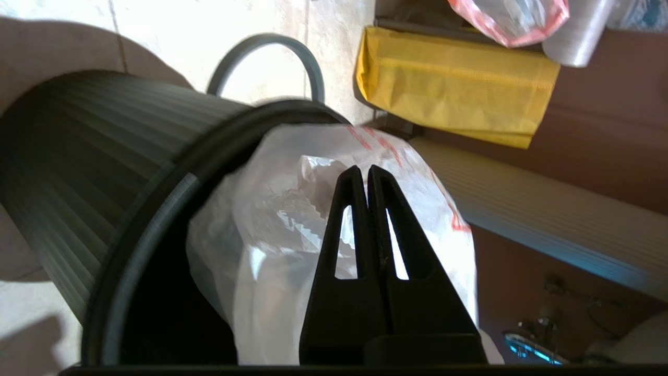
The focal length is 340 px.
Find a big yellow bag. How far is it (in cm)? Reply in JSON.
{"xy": [467, 87], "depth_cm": 62.9}
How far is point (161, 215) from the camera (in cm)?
16.4
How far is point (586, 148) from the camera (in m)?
0.824
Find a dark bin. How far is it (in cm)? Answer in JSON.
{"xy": [123, 144], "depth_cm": 21.3}
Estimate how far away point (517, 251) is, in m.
0.933
